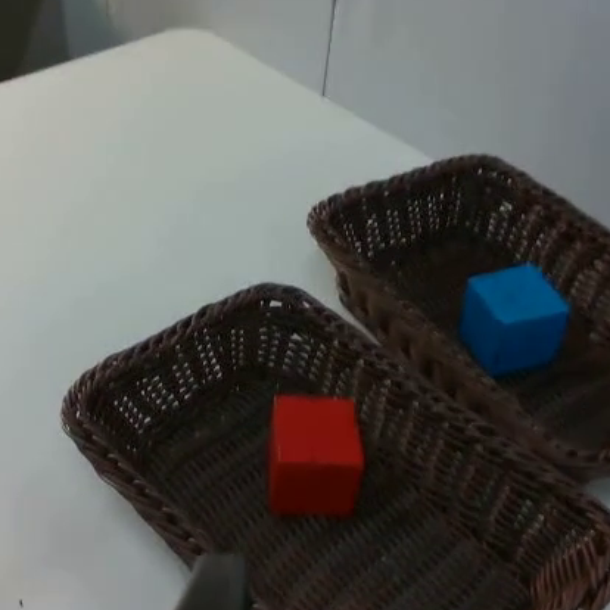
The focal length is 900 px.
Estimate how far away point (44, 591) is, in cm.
50.6
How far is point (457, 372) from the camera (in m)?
0.551
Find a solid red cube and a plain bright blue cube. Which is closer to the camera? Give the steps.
Solid red cube: pixel (316, 450), depth ≈ 50.5 cm
Plain bright blue cube: pixel (516, 317), depth ≈ 58.5 cm
Compare the depths: 50.5 < 58.5
Answer: solid red cube
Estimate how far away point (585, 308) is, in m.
0.665
